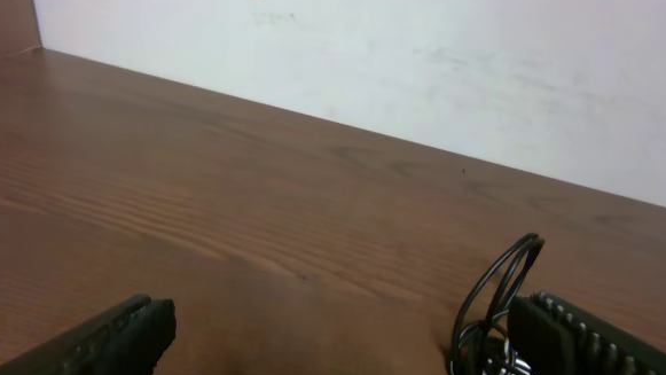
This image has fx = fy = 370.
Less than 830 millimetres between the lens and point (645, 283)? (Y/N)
Y
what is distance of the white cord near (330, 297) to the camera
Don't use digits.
Not in frame
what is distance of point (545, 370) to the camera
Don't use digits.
Eighty-two millimetres
